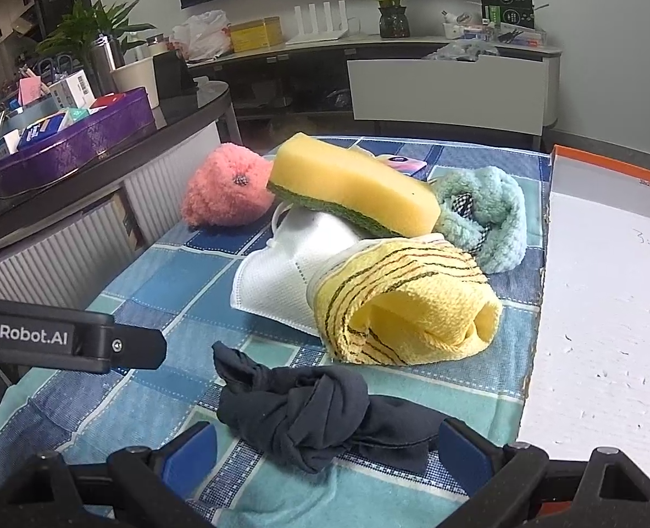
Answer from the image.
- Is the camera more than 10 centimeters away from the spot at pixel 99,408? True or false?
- True
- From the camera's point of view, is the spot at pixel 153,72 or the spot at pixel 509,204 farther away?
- The spot at pixel 153,72
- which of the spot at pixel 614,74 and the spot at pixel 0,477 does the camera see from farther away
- The spot at pixel 614,74
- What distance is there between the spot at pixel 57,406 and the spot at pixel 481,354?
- 27.1 centimeters
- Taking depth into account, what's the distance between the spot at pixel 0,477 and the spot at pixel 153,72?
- 72.9 centimeters
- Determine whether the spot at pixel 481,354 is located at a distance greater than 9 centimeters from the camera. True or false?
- True
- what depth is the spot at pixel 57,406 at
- 22.2 centimeters
